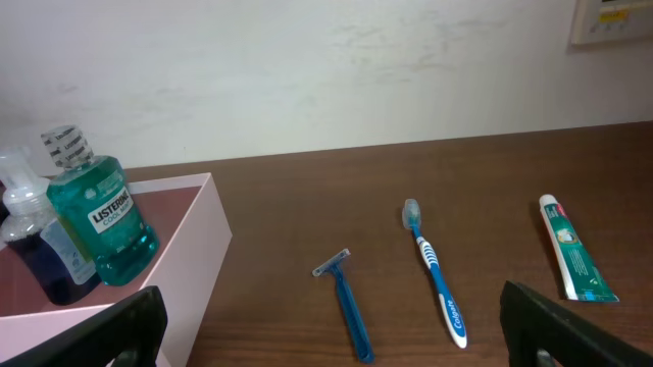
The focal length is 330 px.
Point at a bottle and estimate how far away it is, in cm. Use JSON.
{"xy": [89, 197], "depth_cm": 32.4}
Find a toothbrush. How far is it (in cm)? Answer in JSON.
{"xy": [411, 217], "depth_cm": 38.5}
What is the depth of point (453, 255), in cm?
34.6
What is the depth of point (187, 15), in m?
0.545
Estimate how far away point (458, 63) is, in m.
0.547
